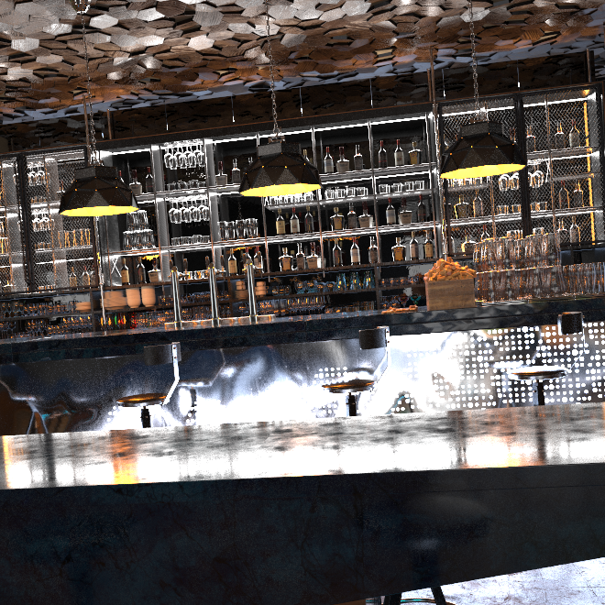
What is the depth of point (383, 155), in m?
8.18
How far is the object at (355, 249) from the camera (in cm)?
832.4
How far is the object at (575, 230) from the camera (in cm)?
796.9
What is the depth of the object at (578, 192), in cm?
793.1
